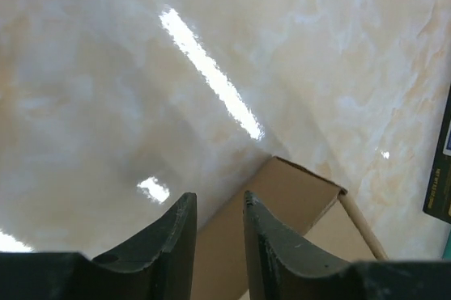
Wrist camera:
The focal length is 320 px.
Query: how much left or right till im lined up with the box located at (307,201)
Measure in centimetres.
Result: Maybe 4.4 centimetres to the right.
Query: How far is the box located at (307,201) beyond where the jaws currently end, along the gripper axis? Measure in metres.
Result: About 0.005 metres along the axis.
